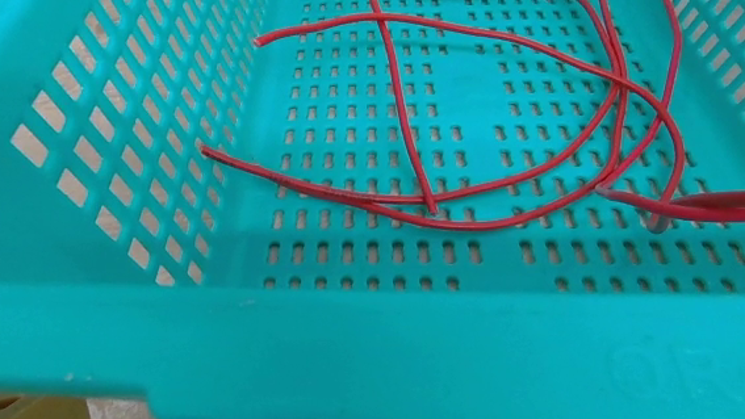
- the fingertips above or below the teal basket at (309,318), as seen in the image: below
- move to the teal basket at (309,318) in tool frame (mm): 3 left, 37 up, 25 back
